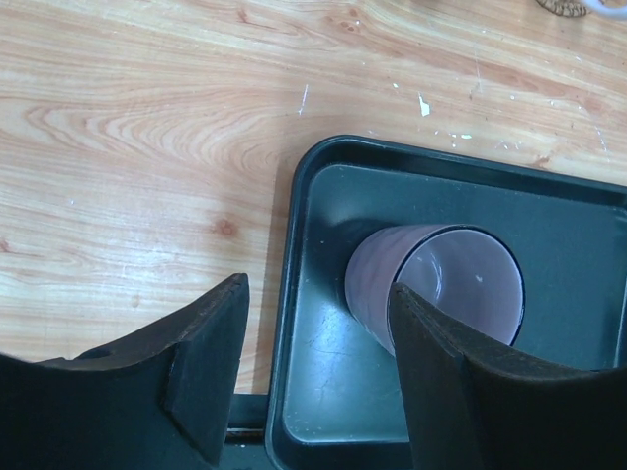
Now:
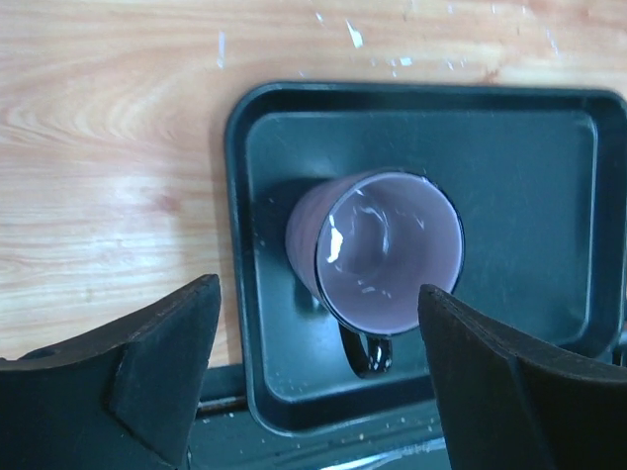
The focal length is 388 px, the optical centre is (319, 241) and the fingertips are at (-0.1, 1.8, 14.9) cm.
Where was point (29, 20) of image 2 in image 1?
[144, 48]
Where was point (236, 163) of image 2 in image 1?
[300, 202]
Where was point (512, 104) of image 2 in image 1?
[559, 190]
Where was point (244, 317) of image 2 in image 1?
[279, 347]
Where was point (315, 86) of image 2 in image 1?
[384, 144]
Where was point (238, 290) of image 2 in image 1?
[278, 321]
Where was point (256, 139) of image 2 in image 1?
[319, 183]
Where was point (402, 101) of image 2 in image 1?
[456, 170]
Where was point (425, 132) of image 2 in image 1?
[474, 202]
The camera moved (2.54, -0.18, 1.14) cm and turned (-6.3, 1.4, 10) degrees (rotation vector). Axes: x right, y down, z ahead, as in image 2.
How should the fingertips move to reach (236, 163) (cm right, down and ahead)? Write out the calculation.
Same point in image 1: (300, 202)
Lens distortion: small
Without the rotation = (300, 202) rotated by (6.3, -1.4, -10) degrees = (280, 163)
Disparity in x = 280 - 236 = 44 px
Pixels from centre = 280 - 319 = -39 px
Depth = (focal length × move right - pixels from centre × move ahead) / disparity = (388 × 2.54 - (-39) × 1.14) / 44 = (985.52 - (-44.46)) / 44 = 1029.98 / 44 = 23.4 cm
Right of the camera = (x - centre x) × depth / focal length = (236 - 319) × 23.4 / 388 = -5.0 cm
Down from the camera = (y - centre y) × depth / focal length = (163 - 241) × 23.4 / 388 = -4.7 cm
Offset = (right, down, depth) - fingertips = (-5.0, -4.7, 23.4) - (-0.1, 1.8, 14.9) = (-4.9, -6.5, 8.5) cm
Would the fingertips close on that exact spot? no
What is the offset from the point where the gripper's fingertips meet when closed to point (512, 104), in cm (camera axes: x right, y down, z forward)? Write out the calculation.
Same point in image 1: (559, 190)
Lens distortion: small
Without the rotation = (559, 190) rotated by (6.3, -1.4, -10) degrees = (536, 106)
Disparity in x = 536 - 512 = 24 px
Pixels from centre = 536 - 319 = 217 px
Depth = (focal length × move right - pixels from centre × move ahead) / disparity = (388 × 2.54 - 217 × 1.14) / 24 = (985.52 - 247.38) / 24 = 738.14 / 24 = 30.8 cm
Right of the camera ≈ 15.6 cm
Down from the camera ≈ -11.0 cm
Offset = (right, down, depth) - fingertips = (15.6, -11.0, 30.8) - (-0.1, 1.8, 14.9) = (15.7, -12.8, 15.9) cm
Would the fingertips close on that exact spot? no
